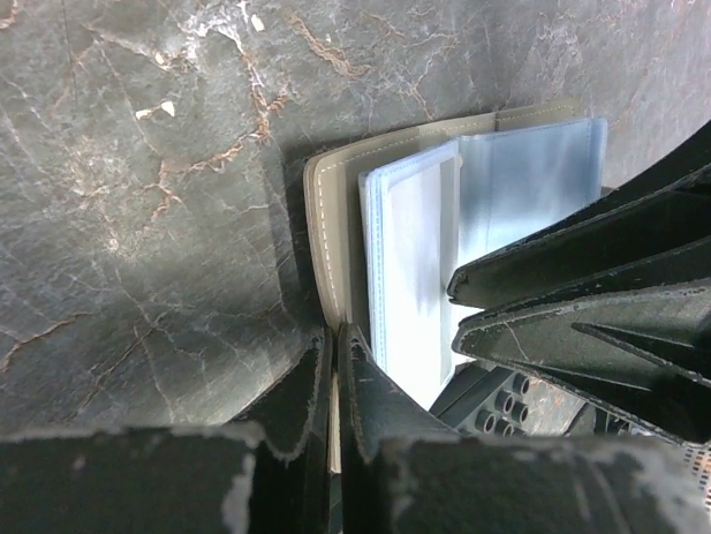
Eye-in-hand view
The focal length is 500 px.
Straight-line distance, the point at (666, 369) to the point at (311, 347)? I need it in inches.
It's about 4.3in.
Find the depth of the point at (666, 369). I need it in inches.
Its depth is about 5.9in.
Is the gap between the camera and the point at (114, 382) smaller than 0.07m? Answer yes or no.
No
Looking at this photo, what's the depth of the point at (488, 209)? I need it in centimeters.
Depth: 19.2cm.
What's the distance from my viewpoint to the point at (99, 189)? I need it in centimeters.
Its depth is about 10.2cm.
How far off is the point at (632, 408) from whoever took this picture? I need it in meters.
Estimated at 0.153m.
